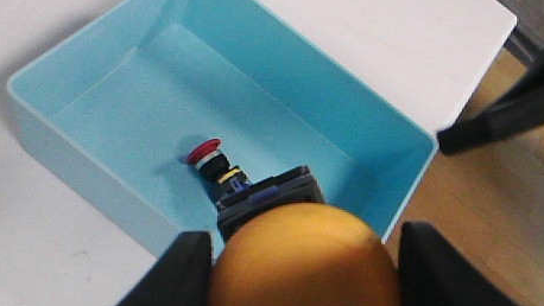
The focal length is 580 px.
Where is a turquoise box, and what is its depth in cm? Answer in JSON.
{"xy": [187, 64], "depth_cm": 62.8}
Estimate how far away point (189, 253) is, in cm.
9.7
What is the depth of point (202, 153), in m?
0.547
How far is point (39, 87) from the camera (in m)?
0.487
